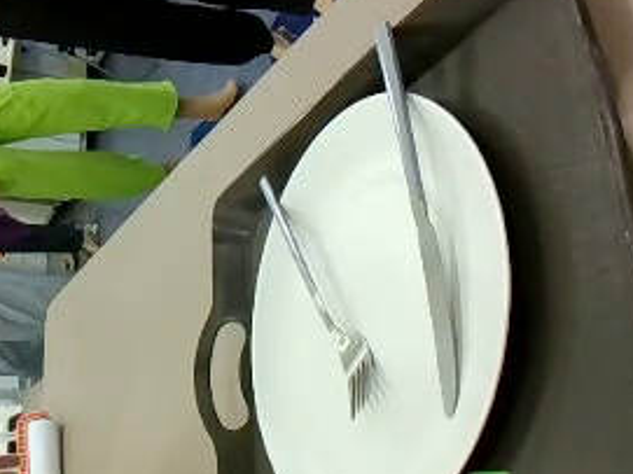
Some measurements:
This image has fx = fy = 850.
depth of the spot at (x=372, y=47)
51.7 centimetres
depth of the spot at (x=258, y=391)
58.0 centimetres
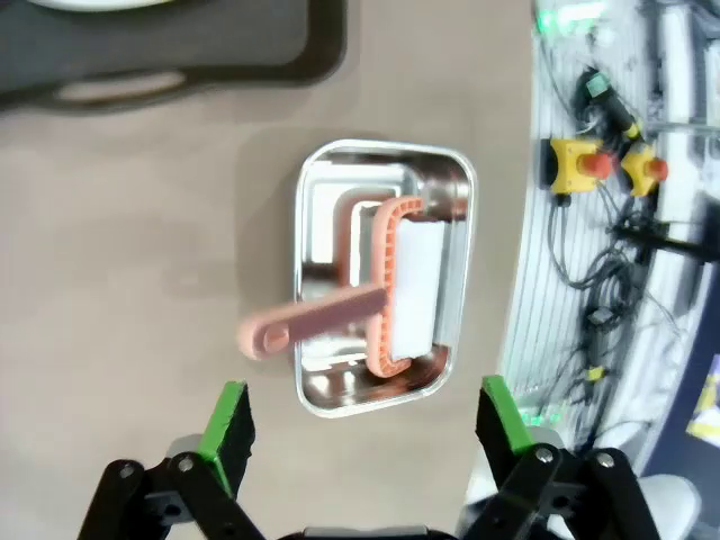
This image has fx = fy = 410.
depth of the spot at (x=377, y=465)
38.3 centimetres
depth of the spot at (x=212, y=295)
27.2 centimetres
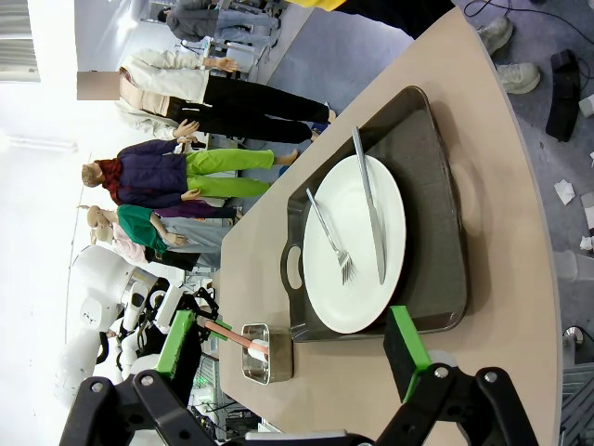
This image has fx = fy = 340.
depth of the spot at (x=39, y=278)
333.4 centimetres
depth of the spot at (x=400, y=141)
42.7 centimetres
